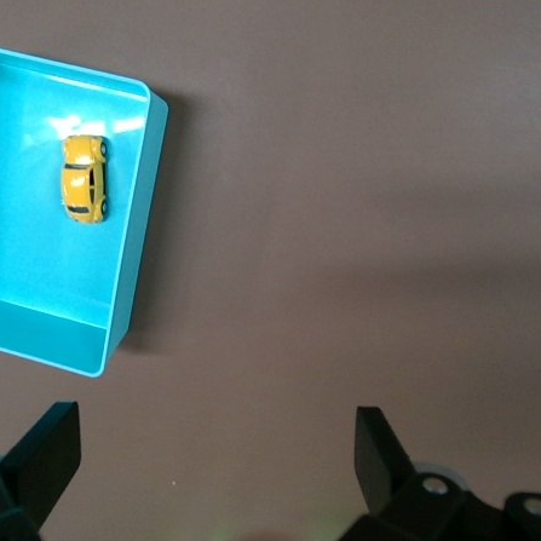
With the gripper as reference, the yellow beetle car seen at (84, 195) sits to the left.
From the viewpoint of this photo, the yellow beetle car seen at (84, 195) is 0.544 metres away.
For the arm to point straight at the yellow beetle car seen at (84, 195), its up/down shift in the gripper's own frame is 0.099 metres up.
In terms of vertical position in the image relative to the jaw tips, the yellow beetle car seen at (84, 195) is further up.
